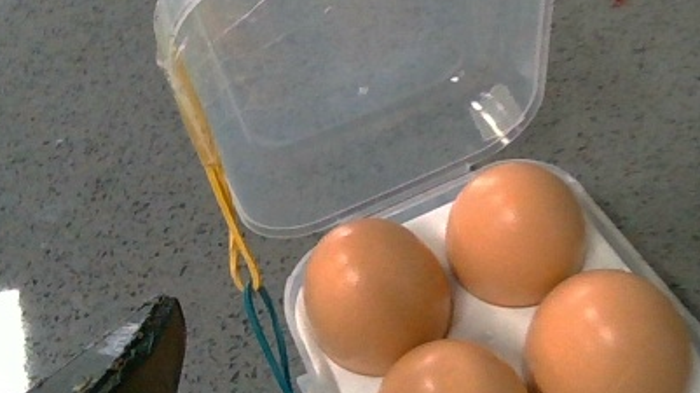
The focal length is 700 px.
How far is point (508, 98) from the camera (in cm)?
23.0
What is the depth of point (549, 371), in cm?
17.2
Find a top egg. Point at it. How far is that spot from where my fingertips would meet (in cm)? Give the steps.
Where the fingertips would meet: at (452, 316), depth ≈ 10.0 cm
Top egg: at (519, 222), depth ≈ 19.6 cm
Forward = object depth - fingertip depth = 19.6 - 10.0 = 9.6 cm
Right of the fingertips ≈ 2.6 cm
Down from the fingertips ≈ -0.5 cm
Total distance = √(forward² + right² + down²) = √(9.6² + 2.6² + (-0.5)²) = 10.0 cm
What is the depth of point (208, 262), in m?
0.27
